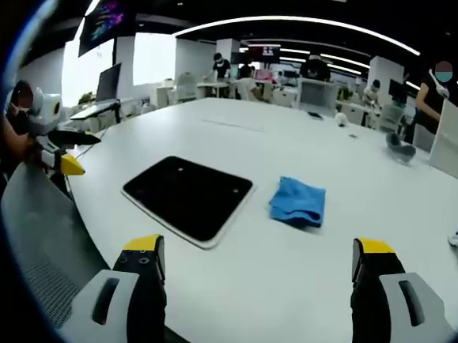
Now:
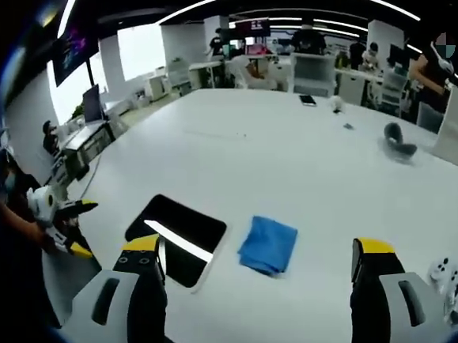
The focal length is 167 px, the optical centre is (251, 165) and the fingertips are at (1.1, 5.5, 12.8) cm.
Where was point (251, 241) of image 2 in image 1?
[280, 196]
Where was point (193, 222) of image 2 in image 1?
[212, 179]
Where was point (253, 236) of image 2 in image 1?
[283, 191]
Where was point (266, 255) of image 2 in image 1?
[301, 204]
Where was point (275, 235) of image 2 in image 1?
[306, 191]
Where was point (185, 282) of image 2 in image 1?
[201, 236]
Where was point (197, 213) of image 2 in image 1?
[216, 171]
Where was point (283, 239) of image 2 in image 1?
[314, 196]
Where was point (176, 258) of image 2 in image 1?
[188, 213]
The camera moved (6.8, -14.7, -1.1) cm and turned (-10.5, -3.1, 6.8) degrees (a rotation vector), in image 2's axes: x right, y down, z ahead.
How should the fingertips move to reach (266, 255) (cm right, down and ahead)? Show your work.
Match in image 1: (301, 204)
Lens distortion: too large to triangulate
Estimated depth ≈ 25.1 cm
Right of the camera ≈ 2.5 cm
Down from the camera ≈ 15.2 cm
Offset = (right, down, depth) − fingertips = (2.5, 15.2, 25.1) − (1.1, 5.5, 12.8) = (1.4, 9.7, 12.3) cm
Between the fingers? no
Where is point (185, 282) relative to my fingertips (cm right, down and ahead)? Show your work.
Match in image 1: (201, 236)
Lens distortion: too large to triangulate
Estimated depth ≈ 22.7 cm
Right of the camera ≈ -11.8 cm
Down from the camera ≈ 20.9 cm
Offset = (right, down, depth) − fingertips = (-11.8, 20.9, 22.7) − (1.1, 5.5, 12.8) = (-12.9, 15.4, 9.9) cm
Between the fingers? no
